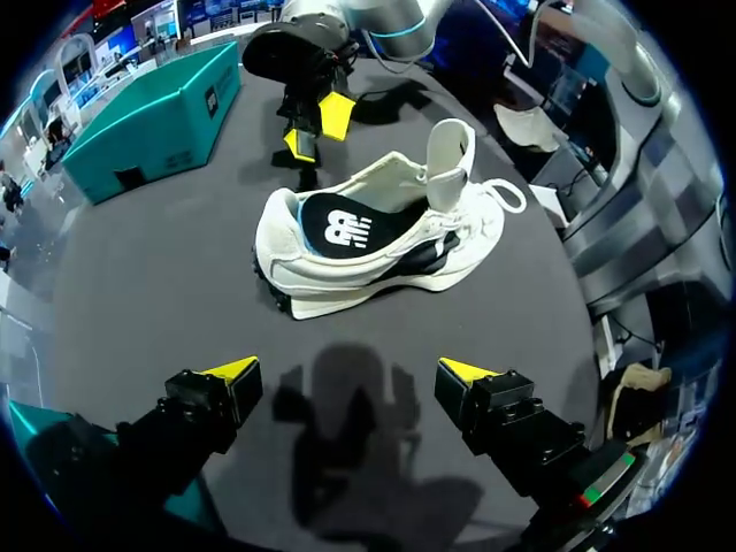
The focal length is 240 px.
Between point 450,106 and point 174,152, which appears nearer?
point 174,152

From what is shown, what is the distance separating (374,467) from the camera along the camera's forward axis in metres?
0.18

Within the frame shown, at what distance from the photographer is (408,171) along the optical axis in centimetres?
18.7

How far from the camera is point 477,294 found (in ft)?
0.89

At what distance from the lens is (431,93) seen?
0.53 metres

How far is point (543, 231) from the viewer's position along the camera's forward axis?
1.140 ft

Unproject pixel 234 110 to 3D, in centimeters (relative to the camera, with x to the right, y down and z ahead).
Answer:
(-26.9, -35.0, 37.9)

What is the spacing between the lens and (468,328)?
25.2 cm

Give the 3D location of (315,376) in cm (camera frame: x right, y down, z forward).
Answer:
(-4.2, 9.5, 21.2)

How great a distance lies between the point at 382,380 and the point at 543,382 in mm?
227

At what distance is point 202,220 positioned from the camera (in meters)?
0.26

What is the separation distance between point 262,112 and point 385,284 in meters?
0.43

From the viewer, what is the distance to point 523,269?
301 mm

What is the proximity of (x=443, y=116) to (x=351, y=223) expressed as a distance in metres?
0.47

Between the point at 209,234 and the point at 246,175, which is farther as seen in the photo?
the point at 246,175

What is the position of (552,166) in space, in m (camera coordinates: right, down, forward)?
(0.936, -0.533, 0.818)

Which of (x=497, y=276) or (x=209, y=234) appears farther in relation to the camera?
(x=497, y=276)

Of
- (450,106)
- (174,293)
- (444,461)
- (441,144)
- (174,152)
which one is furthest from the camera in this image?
(450,106)

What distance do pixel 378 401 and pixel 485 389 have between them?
169 millimetres

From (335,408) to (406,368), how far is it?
0.08m

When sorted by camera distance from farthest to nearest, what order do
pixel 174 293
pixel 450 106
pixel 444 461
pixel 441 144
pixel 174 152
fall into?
pixel 450 106
pixel 174 152
pixel 174 293
pixel 444 461
pixel 441 144

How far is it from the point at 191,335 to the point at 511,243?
0.44m

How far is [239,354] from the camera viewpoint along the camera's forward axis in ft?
0.68
